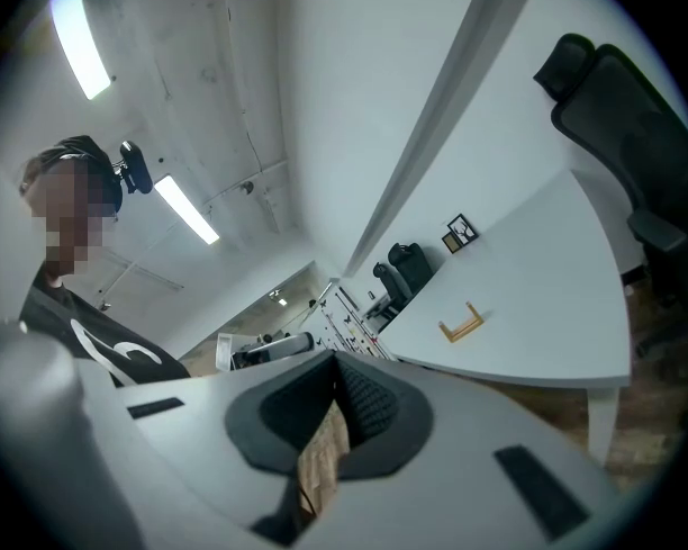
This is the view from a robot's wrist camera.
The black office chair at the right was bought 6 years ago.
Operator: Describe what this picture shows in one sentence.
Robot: A tilted wide-angle view from a gripper shows a white table with a small wooden-looking bracket-shaped object and a framed item on it, black office chairs nearby, and a person wearing head-mounted gear on the left.
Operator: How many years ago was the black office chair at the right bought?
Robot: 6 years
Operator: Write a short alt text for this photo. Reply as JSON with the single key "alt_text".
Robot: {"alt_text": "Fisheye view past a grey and black gripper of a white-walled room with a white table, black office chairs and a person with a pixelated face"}
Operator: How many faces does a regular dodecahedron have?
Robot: 12
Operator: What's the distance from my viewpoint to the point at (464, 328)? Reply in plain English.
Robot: The point at (464, 328) is at a depth of 0.36m.
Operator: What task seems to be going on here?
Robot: Possibly recording gripper handling of tabletop objects
